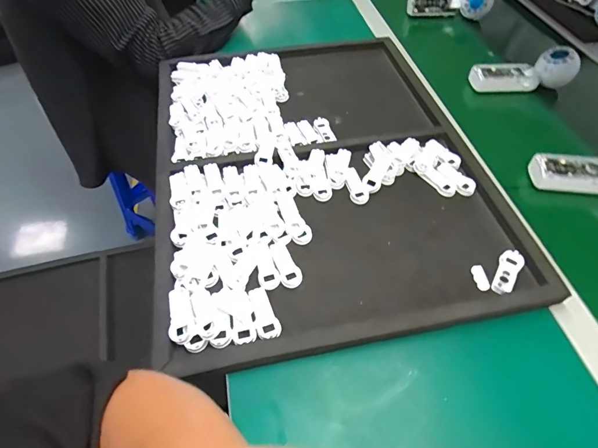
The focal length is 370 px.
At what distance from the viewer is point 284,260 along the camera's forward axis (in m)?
0.419

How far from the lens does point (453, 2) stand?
77.0 centimetres

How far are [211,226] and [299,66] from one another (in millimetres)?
355

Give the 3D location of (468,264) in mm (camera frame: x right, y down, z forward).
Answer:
(194, 46, 423)

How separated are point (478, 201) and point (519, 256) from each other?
0.293ft

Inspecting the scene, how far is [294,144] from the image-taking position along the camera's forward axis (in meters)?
0.525

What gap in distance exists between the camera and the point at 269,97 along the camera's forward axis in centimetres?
58.3

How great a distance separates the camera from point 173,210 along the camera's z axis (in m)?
0.451

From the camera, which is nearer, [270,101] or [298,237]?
[298,237]

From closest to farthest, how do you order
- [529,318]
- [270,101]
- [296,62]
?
[529,318] < [270,101] < [296,62]

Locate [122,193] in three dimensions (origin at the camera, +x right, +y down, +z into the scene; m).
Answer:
(-0.554, -0.096, 1.163)

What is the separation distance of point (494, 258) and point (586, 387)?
0.480 feet

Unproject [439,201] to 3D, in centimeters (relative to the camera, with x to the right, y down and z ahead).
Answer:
(18.1, -2.9, 47.8)

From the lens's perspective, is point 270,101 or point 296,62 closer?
point 270,101

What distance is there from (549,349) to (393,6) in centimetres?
94.8

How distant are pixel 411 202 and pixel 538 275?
162 millimetres

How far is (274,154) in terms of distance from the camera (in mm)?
504

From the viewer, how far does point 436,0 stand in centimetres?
76.7

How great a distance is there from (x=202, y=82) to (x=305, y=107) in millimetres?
172

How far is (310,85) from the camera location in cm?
62.0

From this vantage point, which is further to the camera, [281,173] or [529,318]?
[281,173]

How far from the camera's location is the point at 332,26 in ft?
2.883

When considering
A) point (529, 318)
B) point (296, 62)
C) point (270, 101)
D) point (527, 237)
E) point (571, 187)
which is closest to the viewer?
point (529, 318)
